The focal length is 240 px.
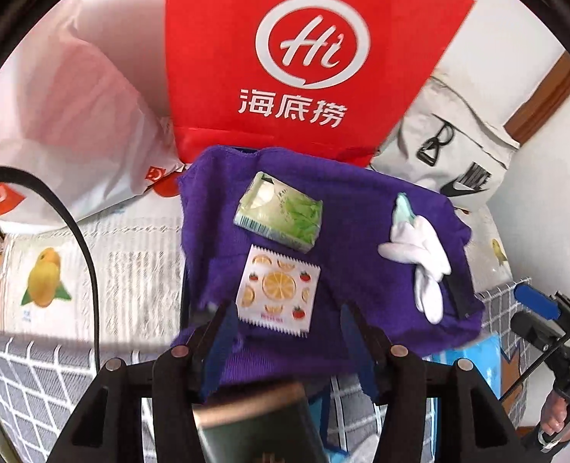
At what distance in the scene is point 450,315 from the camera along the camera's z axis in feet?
0.73

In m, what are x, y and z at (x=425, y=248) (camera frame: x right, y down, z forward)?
(0.143, 0.016, 0.210)

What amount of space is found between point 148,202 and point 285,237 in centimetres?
14.7

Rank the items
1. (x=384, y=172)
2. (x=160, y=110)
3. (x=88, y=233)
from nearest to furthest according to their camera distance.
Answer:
(x=88, y=233) → (x=160, y=110) → (x=384, y=172)

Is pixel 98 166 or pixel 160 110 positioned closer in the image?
pixel 98 166

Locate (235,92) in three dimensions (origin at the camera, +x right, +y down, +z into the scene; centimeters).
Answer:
(-4.2, -11.9, 17.2)

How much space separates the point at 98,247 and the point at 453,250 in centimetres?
42.3

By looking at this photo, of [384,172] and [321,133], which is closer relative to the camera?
[321,133]

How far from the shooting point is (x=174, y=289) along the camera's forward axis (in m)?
0.19

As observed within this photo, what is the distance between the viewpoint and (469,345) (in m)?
0.17

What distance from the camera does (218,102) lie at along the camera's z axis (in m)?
0.18

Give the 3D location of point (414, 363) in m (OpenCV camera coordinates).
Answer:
(0.044, 0.044, 0.062)

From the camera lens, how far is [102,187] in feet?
0.53

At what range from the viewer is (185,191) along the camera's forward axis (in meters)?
0.21

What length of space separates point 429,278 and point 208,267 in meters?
0.21

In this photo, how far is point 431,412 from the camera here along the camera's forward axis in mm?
179

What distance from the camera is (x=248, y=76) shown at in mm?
160

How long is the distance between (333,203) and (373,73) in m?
0.15

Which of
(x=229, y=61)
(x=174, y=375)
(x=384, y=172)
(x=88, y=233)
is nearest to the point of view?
(x=174, y=375)

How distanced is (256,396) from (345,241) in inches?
6.87

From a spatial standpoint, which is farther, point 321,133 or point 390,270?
point 390,270

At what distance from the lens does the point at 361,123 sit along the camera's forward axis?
20.8cm

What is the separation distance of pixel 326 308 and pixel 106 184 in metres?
0.23
